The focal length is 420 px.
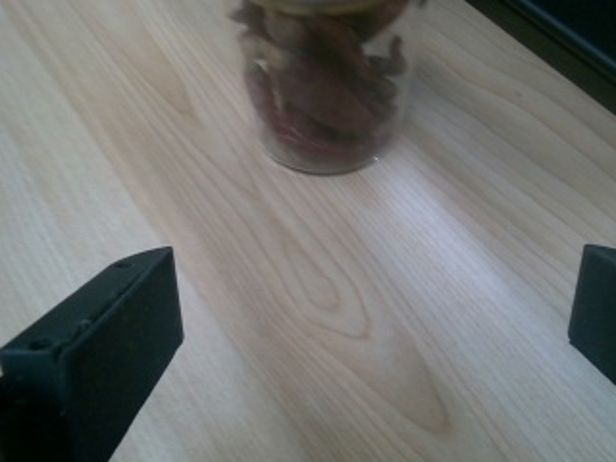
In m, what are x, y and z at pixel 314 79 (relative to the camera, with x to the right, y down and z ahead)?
(0.002, -0.046, 0.126)

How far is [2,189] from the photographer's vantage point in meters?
0.172

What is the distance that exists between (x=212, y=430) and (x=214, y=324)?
1.28 inches

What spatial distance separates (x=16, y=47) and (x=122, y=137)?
3.28 inches

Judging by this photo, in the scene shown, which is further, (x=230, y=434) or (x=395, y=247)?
(x=395, y=247)

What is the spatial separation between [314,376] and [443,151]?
3.96 inches

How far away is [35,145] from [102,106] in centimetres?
3.1

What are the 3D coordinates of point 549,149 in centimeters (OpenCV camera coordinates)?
(9.8, -3.3, 16.4)

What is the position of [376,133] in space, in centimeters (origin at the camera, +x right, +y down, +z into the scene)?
(2.6, -3.7, 15.7)

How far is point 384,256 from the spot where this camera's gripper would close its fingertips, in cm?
3.9

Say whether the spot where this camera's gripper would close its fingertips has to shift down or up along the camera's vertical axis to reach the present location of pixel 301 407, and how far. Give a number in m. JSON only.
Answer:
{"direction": "down", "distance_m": 0.048}

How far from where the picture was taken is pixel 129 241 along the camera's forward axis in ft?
0.519

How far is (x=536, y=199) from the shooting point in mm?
155

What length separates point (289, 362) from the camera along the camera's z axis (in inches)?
5.33

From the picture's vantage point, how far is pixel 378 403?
0.128m

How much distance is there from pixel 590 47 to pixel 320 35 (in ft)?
0.412

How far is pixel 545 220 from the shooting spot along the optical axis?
15.1 cm

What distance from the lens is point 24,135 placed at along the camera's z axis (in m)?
0.183

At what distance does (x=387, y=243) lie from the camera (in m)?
0.151

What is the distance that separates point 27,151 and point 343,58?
0.140 m

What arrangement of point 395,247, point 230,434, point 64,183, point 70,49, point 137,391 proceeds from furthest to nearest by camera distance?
point 70,49, point 64,183, point 395,247, point 230,434, point 137,391

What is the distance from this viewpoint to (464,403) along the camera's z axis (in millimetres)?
126

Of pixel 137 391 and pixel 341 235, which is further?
pixel 341 235

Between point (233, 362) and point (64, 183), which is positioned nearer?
point (233, 362)

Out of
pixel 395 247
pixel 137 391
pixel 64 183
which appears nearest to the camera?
pixel 137 391

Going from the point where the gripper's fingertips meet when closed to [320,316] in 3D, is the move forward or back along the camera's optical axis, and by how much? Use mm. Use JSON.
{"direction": "forward", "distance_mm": 30}

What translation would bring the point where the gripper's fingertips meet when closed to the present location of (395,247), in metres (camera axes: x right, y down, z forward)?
(0.016, -0.001, 0.039)
